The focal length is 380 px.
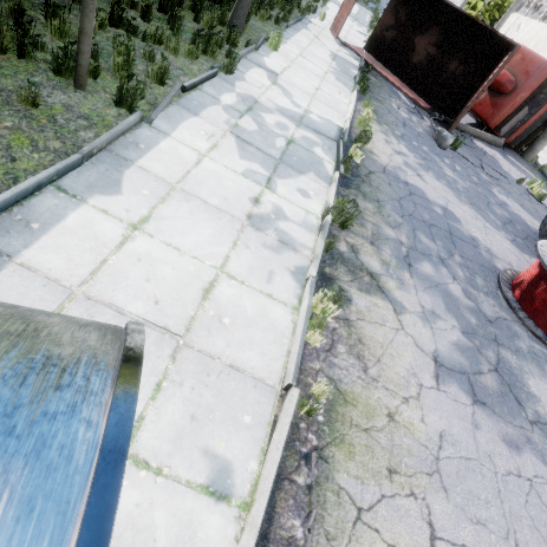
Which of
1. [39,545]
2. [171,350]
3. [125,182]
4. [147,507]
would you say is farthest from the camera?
[125,182]

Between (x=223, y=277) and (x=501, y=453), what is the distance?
3.59 metres

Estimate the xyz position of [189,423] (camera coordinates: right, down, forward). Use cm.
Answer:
(-65, 115, 303)

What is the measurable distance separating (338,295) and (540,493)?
2923 mm

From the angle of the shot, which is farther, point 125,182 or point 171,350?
point 125,182

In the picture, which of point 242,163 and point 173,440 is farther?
point 242,163

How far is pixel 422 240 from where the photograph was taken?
6.75m

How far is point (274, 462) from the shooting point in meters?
2.98

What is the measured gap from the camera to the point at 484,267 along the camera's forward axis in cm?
713

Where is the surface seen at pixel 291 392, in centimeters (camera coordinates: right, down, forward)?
(16, 104, 343)

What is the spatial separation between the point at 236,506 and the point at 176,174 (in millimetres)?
3803

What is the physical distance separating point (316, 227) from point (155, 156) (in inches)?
96.5

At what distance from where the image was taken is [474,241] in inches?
304

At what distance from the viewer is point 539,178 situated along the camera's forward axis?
14503 mm

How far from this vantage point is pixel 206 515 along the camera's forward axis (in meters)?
2.70

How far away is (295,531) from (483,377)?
3340 mm

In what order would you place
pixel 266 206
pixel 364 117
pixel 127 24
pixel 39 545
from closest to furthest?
pixel 39 545 < pixel 266 206 < pixel 127 24 < pixel 364 117

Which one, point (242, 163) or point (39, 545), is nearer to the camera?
point (39, 545)

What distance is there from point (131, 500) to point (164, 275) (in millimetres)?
1904

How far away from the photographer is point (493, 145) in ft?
49.0

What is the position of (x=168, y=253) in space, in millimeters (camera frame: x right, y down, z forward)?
(-1110, -226, 4009)

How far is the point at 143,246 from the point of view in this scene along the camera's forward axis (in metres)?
3.94

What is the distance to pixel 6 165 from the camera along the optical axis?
12.6ft
